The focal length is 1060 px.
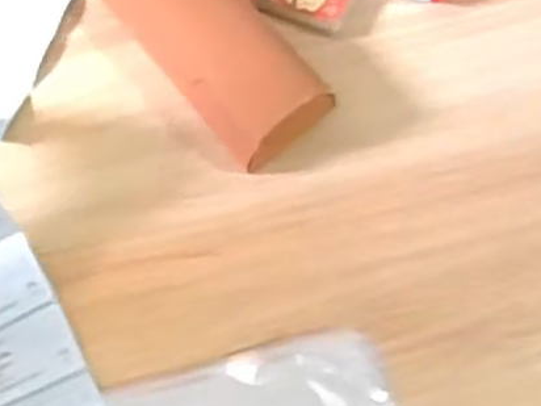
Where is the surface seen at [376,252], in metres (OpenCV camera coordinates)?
(0.057, 0.027, 0.578)

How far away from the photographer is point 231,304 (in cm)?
57.5

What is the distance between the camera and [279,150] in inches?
23.09

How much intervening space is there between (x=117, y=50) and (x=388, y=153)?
173 mm

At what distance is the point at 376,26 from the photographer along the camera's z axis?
0.635m

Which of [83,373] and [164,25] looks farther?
[164,25]

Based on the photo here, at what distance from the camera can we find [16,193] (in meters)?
0.578

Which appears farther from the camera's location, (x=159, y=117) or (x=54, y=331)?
(x=159, y=117)

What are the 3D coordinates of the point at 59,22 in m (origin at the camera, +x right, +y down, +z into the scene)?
(-0.129, -0.110, 0.644)

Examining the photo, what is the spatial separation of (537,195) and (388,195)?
0.082m

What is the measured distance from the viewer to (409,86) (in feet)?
2.029

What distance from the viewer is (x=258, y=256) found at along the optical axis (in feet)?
1.906

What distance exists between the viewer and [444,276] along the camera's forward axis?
0.572m

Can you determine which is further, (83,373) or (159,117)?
(159,117)

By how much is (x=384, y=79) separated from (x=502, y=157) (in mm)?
81

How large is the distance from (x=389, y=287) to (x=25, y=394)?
20.0 centimetres

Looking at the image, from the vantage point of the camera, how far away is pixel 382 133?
60.4 centimetres

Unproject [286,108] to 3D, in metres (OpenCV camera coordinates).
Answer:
(0.009, -0.052, 0.582)

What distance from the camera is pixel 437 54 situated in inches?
24.73

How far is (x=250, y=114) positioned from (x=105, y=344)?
0.485 ft

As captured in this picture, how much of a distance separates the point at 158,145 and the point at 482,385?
0.723 ft
